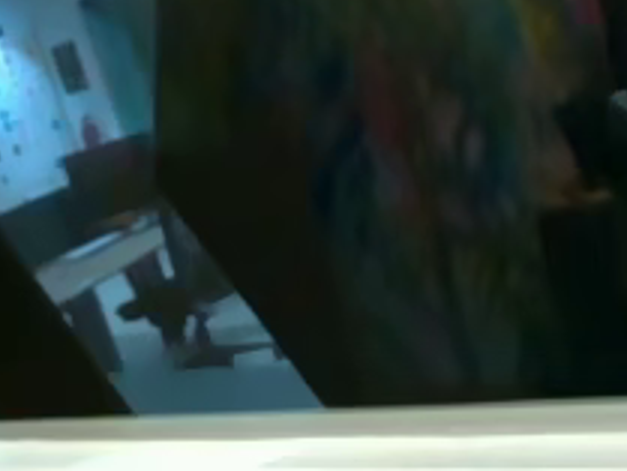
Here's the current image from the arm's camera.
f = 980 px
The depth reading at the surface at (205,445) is 84.1 centimetres.
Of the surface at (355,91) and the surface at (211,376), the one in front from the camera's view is the surface at (355,91).
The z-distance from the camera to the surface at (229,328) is 82.0 centimetres.
